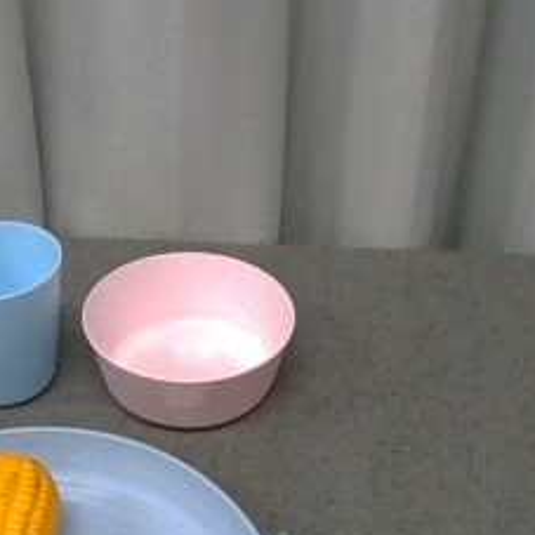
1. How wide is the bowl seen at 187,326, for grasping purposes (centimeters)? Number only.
11.4
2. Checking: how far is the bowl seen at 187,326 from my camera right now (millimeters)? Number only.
585
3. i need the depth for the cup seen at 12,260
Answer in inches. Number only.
21.7
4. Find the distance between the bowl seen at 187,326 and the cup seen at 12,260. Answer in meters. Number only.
0.116
